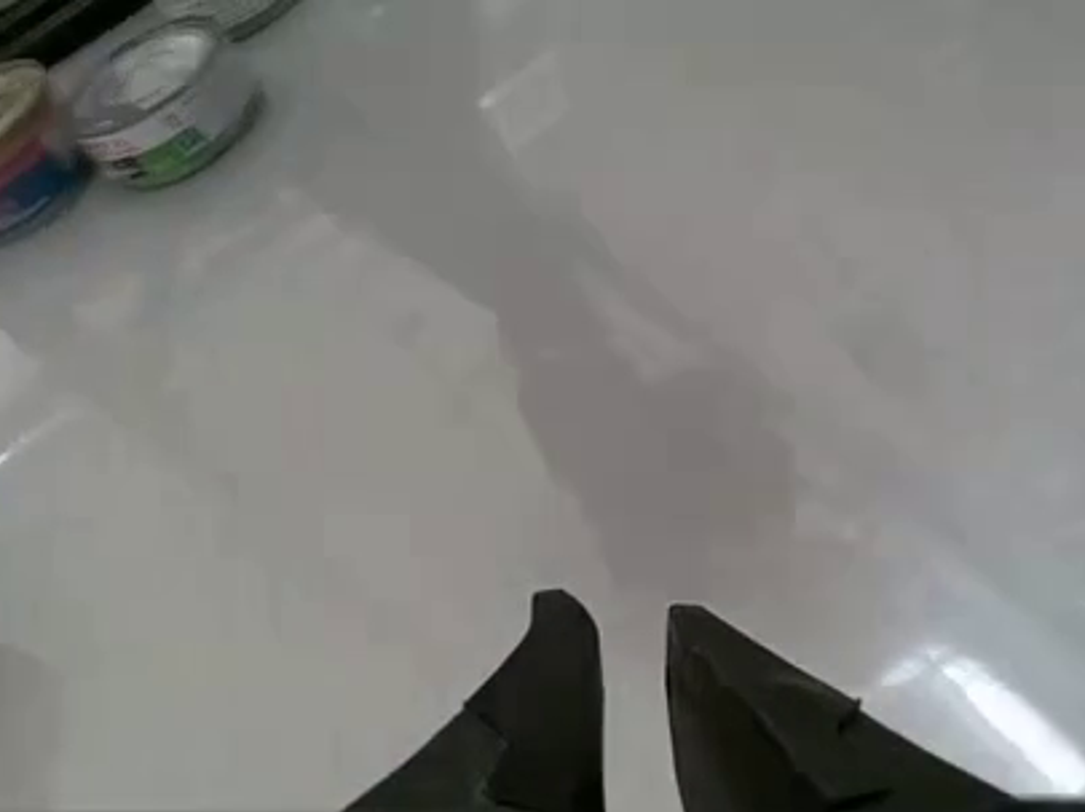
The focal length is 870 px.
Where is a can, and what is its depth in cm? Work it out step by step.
Pixel: (167, 105)
Edges: (95, 157), (232, 54)
Size in pixels = √((232 - 95)² + (157 - 54)²) = 171 px
Actual size ≈ 7.8 cm
Depth = focal length · actual size / size in pixels = 870 · 7.8 / 171 = 39.7 cm
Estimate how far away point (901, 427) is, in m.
0.211
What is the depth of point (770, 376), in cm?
23.2
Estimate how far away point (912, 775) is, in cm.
6.4
